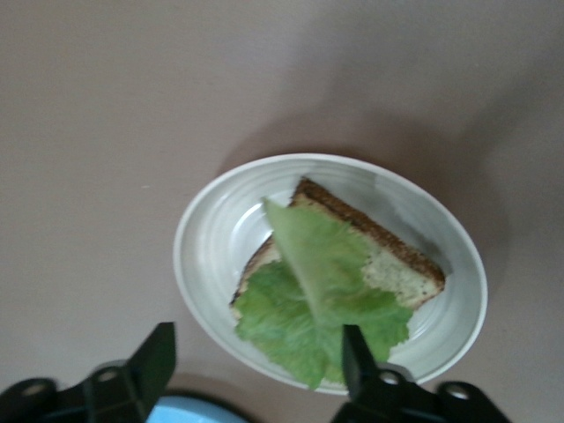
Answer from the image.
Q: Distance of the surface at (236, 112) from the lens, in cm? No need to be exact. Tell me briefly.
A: 20 centimetres or so.
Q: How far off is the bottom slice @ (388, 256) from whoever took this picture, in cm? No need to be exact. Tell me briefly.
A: Around 20 centimetres.
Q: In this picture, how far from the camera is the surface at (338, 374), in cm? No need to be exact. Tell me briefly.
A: 22 centimetres or so.
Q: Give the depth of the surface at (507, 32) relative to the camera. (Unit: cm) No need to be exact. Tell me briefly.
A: Depth: 15 centimetres.
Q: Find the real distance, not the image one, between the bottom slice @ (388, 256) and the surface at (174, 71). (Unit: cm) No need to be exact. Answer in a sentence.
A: That's roughly 17 centimetres.
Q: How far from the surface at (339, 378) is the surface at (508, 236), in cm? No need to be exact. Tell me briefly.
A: 13 centimetres
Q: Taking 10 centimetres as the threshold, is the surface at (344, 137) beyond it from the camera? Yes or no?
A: Yes.
